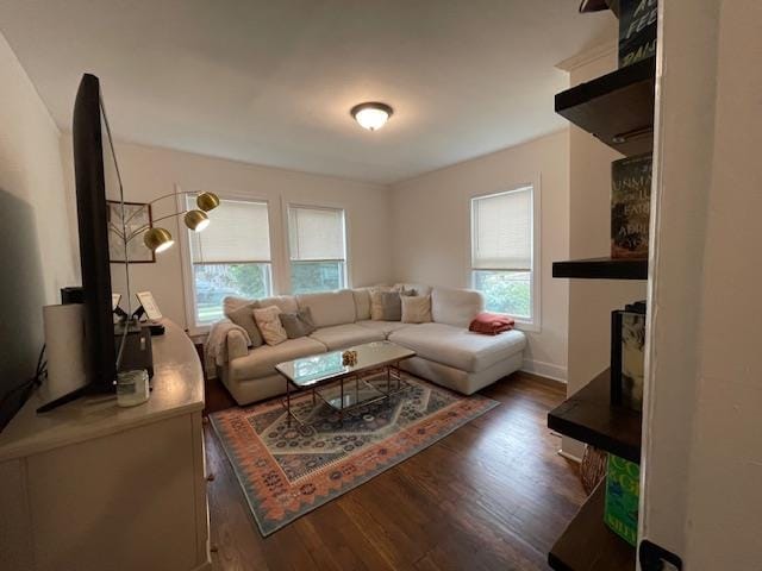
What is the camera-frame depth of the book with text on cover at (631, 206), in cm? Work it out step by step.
Edges: (631, 156), (631, 257)
Physical size parallel to the image plane ≈ 20.6 cm
Size in pixels = 257 - 156 = 101 px
Focal length ≈ 320 px
Depth = focal length × physical size / size in pixels = 320 × 20.6 / 101 = 65.3 cm
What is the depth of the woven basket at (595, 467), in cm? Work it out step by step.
Edges: (599, 450), (587, 494)
Physical size parallel to the image plane ≈ 25.2 cm
Size in pixels = √((599 - 587)² + (494 - 450)²) = 46 px
Depth = focal length × physical size / size in pixels = 320 × 25.2 / 46 = 175.3 cm
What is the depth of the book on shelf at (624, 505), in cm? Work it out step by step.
Edges: (624, 458), (621, 539)
Physical size parallel to the image plane ≈ 18.1 cm
Size in pixels = √((624 - 621)² + (539 - 458)²) = 81 px
Depth = focal length × physical size / size in pixels = 320 × 18.1 / 81 = 71.5 cm
